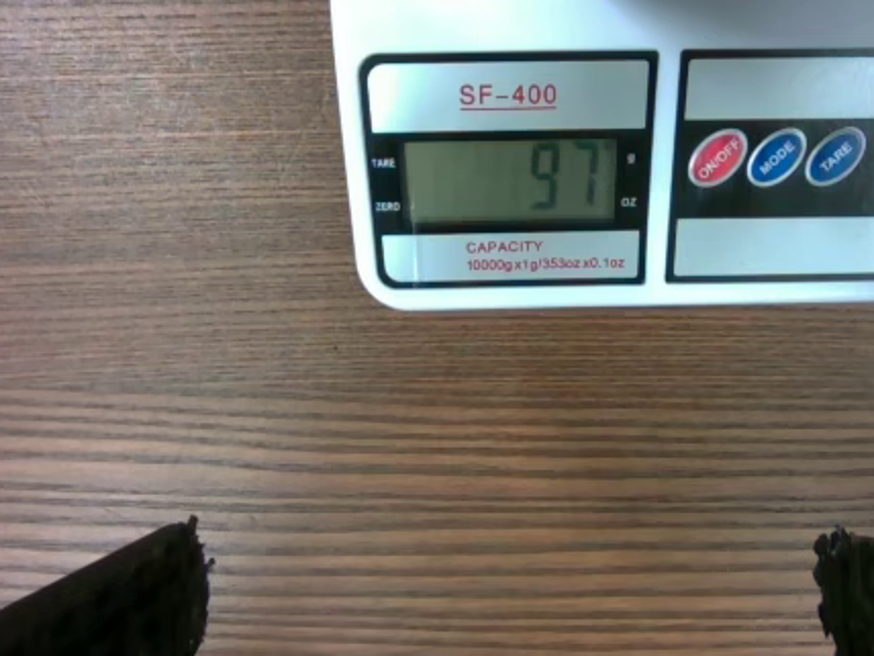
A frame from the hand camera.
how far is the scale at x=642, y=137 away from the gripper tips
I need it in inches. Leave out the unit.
4.1
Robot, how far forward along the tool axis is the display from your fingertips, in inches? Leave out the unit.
3.5
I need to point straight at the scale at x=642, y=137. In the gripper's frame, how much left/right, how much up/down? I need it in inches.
right: 1.1; up: 1.8
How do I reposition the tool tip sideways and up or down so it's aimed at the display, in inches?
left: 0.1; up: 1.4
